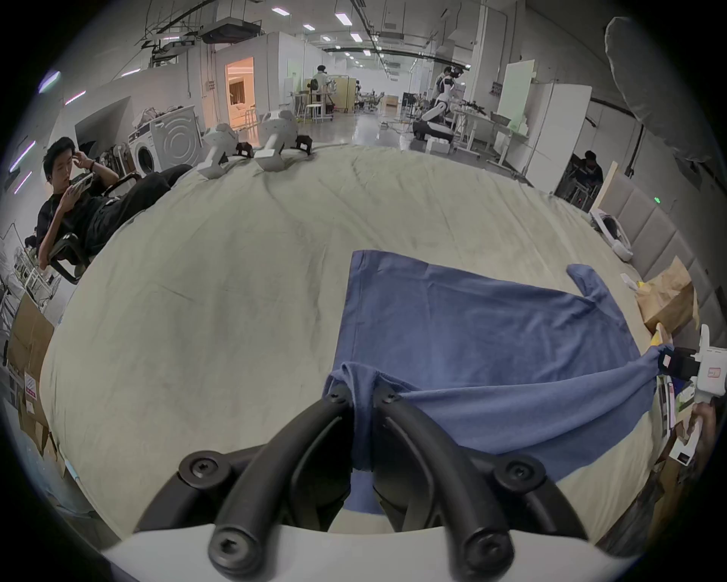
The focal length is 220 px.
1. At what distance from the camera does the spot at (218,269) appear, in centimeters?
It's roughly 25.4 centimeters from the lens.
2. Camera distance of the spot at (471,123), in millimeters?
The depth is 2681 millimeters.
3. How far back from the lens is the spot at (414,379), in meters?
Estimated at 0.185 meters.
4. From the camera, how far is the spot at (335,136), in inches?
Approximately 114.9 inches.
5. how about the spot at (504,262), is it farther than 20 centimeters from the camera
Yes.
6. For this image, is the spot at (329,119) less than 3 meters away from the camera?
No.
